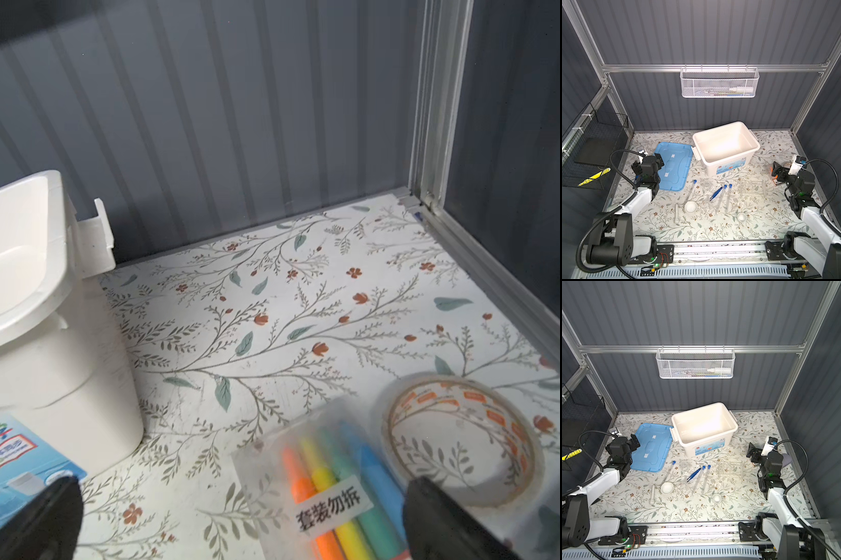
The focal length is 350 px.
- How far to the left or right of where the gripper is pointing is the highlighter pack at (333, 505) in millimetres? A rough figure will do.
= 59 right
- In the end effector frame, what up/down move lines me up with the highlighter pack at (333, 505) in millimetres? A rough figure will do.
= 119 down
